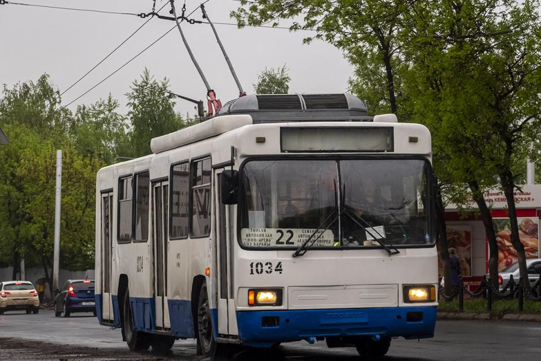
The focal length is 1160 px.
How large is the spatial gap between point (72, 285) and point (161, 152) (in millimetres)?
26918

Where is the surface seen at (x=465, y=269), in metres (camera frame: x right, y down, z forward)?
(7.00, 3.17, 41.72)

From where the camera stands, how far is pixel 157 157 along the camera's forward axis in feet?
52.5

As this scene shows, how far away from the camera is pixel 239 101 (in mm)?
14758

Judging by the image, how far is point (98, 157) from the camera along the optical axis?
243ft

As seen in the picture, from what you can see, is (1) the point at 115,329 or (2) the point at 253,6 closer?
(1) the point at 115,329

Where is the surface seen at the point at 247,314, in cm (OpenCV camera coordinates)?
(-25, 143, 1241)

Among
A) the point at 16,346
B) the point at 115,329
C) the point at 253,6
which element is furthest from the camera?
the point at 253,6

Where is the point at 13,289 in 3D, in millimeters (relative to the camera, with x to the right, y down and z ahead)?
(-10982, 4637, 49688)

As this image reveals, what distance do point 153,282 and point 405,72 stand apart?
13.8 metres

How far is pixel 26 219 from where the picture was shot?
6638 centimetres

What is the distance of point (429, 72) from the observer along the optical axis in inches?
1061

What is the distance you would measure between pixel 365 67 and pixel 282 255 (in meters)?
24.8

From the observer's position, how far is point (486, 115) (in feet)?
88.7

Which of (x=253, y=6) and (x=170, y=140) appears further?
(x=253, y=6)

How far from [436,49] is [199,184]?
13.1 metres

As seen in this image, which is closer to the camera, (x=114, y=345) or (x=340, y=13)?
(x=114, y=345)

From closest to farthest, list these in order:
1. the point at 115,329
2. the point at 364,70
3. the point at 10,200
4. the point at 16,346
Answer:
the point at 16,346
the point at 115,329
the point at 364,70
the point at 10,200

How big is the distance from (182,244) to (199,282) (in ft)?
2.28

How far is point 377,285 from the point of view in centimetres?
1268

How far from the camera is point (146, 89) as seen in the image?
7925 cm

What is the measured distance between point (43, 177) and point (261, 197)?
52.6 metres

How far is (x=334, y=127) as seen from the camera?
13070 mm
